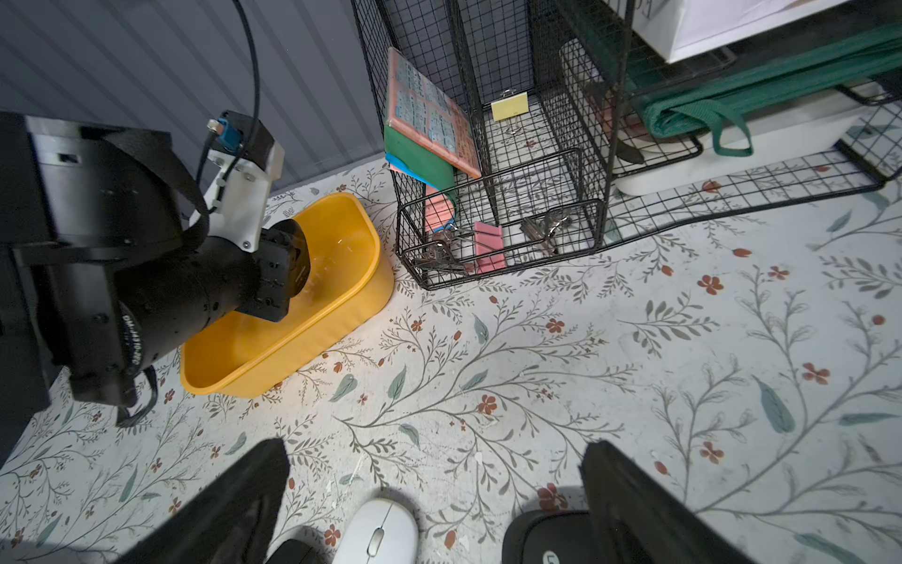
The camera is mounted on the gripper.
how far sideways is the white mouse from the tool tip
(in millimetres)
43 to the left
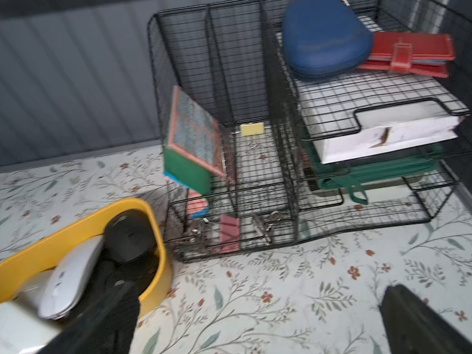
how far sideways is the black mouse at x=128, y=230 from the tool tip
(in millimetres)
211 to the left
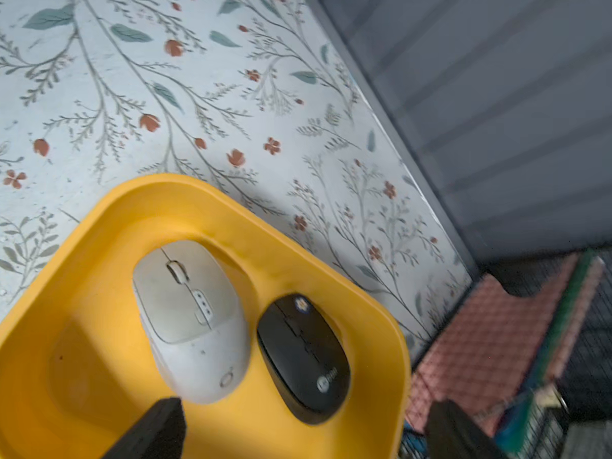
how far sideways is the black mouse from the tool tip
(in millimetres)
7 to the left
